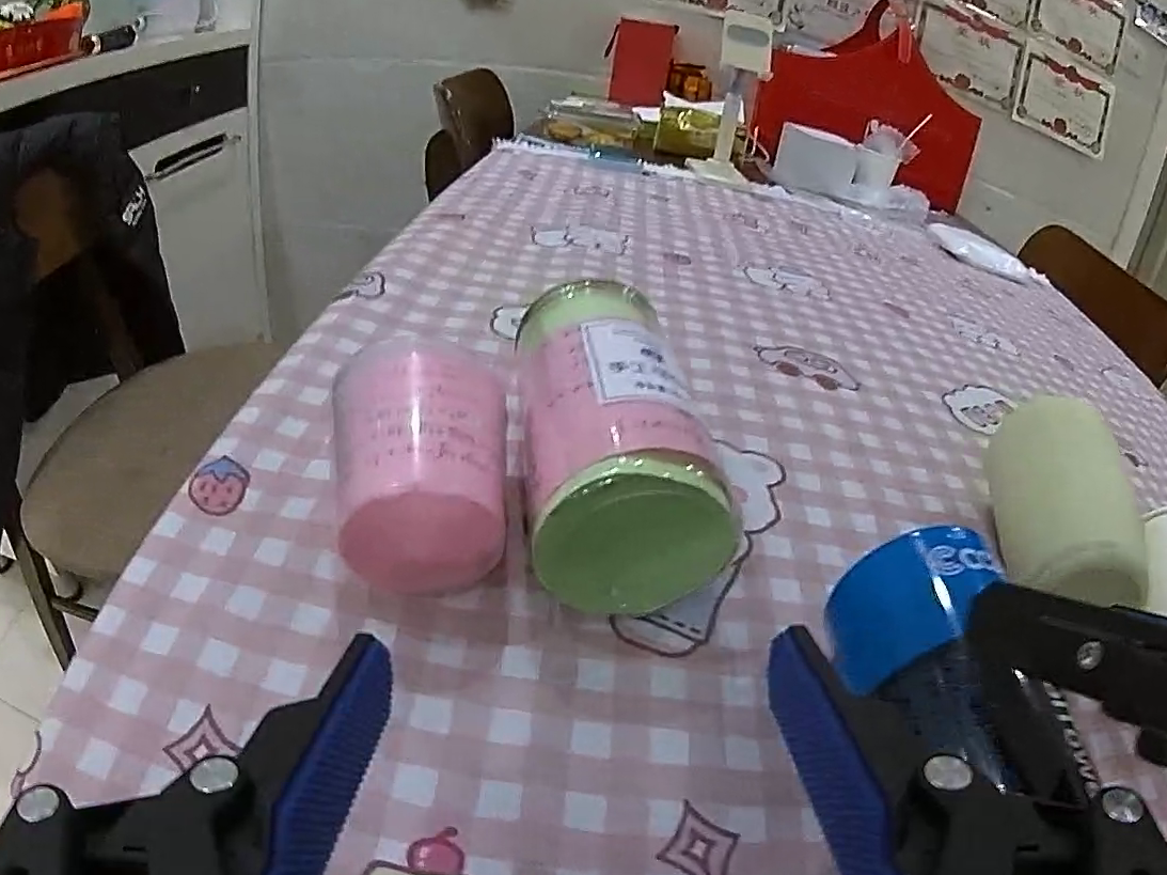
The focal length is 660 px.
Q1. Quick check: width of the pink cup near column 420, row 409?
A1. 5.4 cm

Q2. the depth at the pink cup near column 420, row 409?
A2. 20.7 cm

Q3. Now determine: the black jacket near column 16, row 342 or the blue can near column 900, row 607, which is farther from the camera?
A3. The black jacket

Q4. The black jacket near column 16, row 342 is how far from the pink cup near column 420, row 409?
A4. 74.7 cm

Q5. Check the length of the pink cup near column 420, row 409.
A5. 8.8 cm

